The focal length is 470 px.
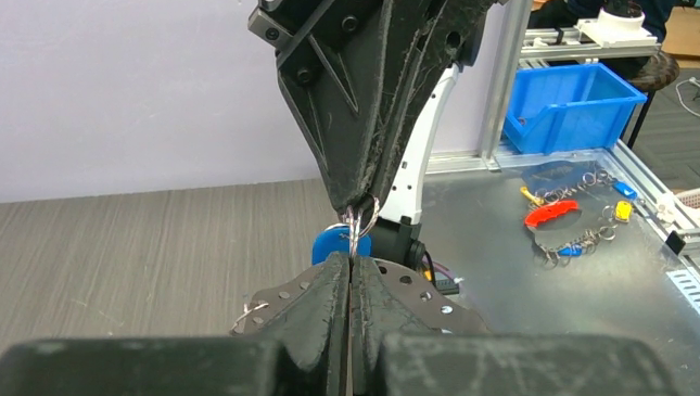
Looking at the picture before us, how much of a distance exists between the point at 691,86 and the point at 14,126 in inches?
141.28

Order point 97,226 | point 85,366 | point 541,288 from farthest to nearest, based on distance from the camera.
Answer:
point 97,226, point 541,288, point 85,366

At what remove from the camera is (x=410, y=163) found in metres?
0.549

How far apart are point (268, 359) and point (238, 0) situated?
2.398 ft

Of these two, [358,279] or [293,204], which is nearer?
[358,279]

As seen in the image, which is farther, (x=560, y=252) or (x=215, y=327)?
(x=560, y=252)

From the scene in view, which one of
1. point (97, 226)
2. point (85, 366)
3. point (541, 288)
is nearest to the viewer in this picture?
point (85, 366)

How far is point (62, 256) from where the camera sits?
0.724 metres

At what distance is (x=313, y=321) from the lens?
8.9 cm

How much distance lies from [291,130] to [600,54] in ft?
3.070

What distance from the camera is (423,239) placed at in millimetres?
747

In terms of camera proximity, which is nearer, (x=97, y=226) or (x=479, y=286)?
(x=479, y=286)

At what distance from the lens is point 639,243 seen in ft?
2.415

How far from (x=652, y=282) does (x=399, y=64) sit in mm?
681

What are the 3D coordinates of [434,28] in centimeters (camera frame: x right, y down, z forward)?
(3.3, -6.5, 18.1)

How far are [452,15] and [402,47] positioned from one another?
28 mm

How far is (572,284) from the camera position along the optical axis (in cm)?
67.4

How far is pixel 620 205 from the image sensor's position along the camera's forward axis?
2.592 ft

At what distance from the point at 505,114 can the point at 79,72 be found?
2.318 feet

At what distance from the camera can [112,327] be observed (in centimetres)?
62.6

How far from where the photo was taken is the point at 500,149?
0.936 m

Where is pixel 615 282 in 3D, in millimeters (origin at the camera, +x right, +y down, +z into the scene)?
(390, 124, 676)

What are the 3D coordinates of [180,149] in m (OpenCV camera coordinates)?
(-0.297, -0.085, 0.828)
